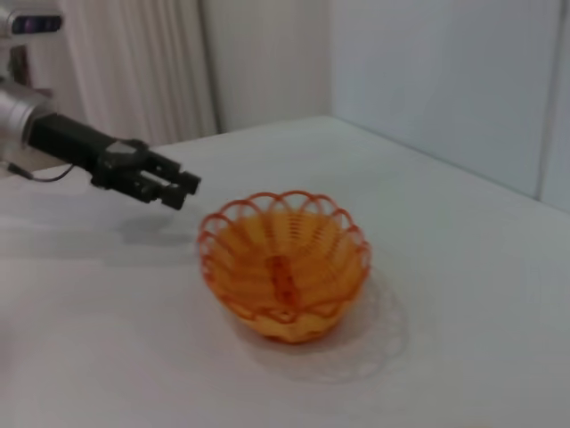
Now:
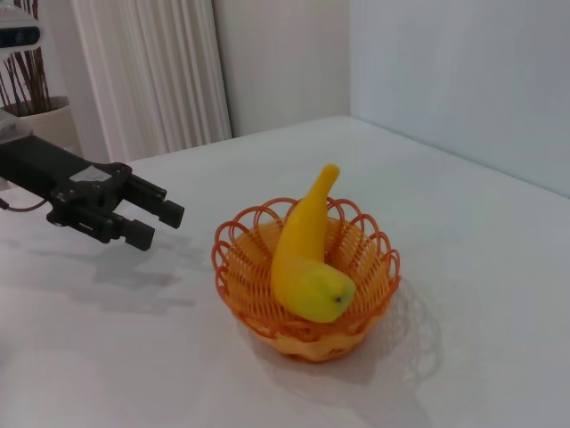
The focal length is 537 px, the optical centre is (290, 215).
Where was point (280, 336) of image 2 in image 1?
[260, 319]
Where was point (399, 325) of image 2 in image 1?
[370, 311]
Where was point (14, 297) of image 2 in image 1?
[7, 282]
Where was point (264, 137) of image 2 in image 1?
[248, 134]
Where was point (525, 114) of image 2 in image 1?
[494, 118]
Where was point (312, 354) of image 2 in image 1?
[289, 335]
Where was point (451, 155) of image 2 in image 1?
[427, 155]
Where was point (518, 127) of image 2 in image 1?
[488, 131]
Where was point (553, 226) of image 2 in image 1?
[516, 223]
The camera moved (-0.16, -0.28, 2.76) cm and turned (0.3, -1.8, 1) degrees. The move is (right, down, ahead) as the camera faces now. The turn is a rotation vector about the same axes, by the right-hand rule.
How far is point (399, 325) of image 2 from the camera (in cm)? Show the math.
Same point in image 1: (370, 311)
Lens distortion: small
Without the rotation = (370, 311) rotated by (-0.3, 1.8, -1) degrees = (389, 313)
Shift in y = 313 − 325 = -12 px
Pixels from centre = 313 − 215 = 98 px
Depth = (focal length × move down − pixels from centre × move ahead) ÷ shift = (537 × (-0.28) − 98 × 2.76) ÷ (-12) = (-150.36 − 270.48) ÷ (-12) = -420.84 ÷ (-12) = 35.1 cm
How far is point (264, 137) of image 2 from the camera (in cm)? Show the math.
Same point in image 1: (248, 134)
Lens distortion: small
Without the rotation = (248, 134) rotated by (-0.3, 1.8, -1) degrees = (264, 138)
Shift in y = 138 − 137 = 1 px, too small to triangulate
Depth by eye ≈ 77.4 cm
